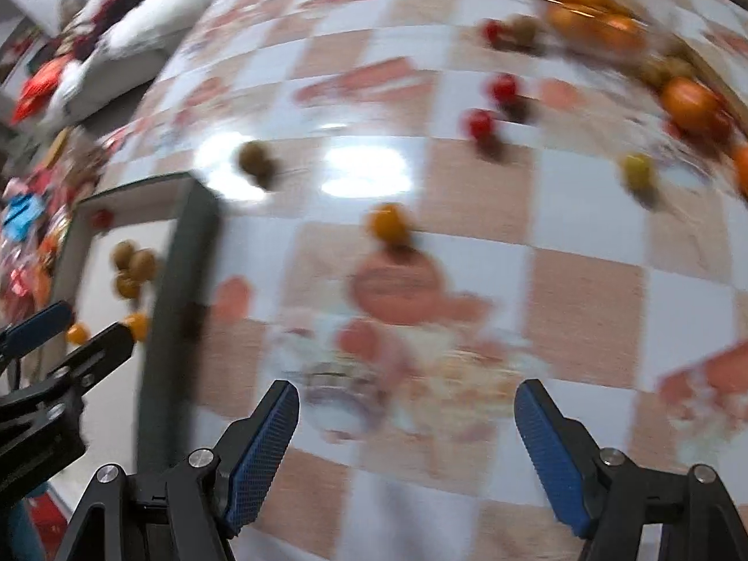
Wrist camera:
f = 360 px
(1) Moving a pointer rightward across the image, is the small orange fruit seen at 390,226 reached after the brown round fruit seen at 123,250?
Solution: Yes.
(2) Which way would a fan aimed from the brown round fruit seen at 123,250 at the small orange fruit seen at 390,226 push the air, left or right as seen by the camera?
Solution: Right.
